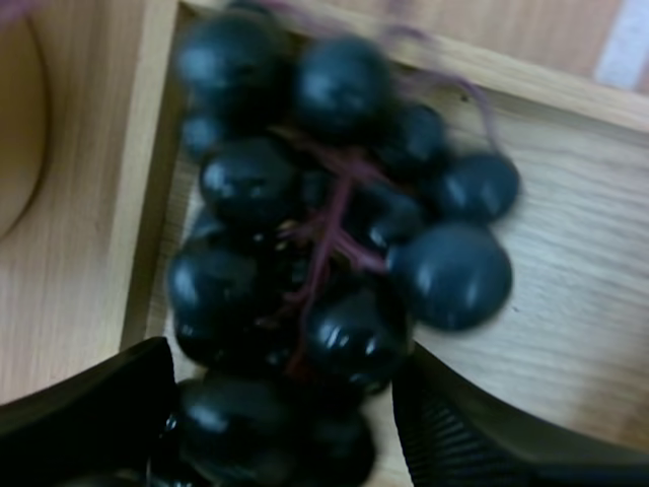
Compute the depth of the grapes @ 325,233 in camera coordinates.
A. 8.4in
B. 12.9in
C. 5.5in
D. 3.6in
D
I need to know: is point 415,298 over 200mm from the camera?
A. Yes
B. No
B
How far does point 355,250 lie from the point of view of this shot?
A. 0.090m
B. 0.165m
A
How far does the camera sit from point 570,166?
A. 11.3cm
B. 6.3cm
A
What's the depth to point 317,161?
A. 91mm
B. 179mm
A
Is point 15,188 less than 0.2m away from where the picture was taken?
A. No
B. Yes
B
